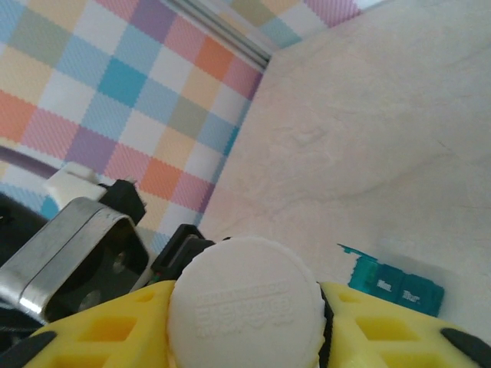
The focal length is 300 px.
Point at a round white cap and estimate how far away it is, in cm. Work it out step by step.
Location: (246, 308)
Opposite edges: (170, 302), (323, 302)
Size in pixels = 323 − 170 = 153 px
True size ≈ 3.9 cm
Distance from the camera = focal length × true size ÷ size in pixels = 300 × 3.9 ÷ 153 = 7.6 cm
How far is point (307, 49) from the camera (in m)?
0.656
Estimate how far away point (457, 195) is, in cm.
29.7
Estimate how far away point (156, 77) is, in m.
0.737
